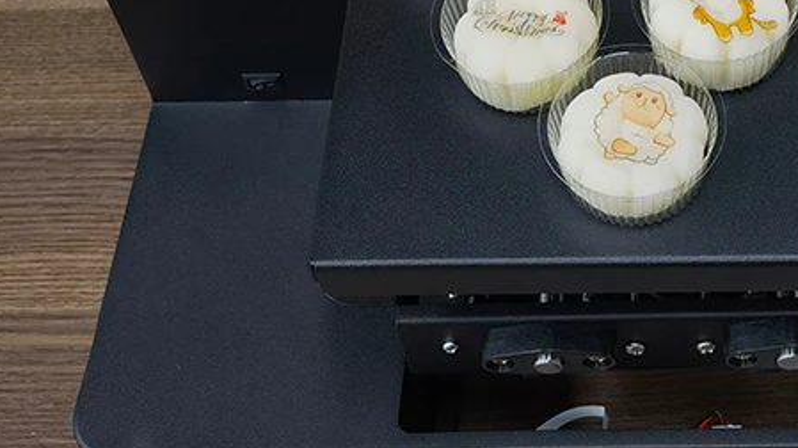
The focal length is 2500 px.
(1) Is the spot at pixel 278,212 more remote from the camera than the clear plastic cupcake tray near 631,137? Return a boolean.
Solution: True
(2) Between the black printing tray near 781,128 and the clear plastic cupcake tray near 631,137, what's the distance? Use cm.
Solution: 5.4 centimeters
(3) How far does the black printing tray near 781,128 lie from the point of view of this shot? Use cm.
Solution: 83.4 centimeters
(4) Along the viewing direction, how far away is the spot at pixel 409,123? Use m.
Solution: 0.839 meters
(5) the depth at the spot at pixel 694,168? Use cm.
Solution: 81.1 centimeters
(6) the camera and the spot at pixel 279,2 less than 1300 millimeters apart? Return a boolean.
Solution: True
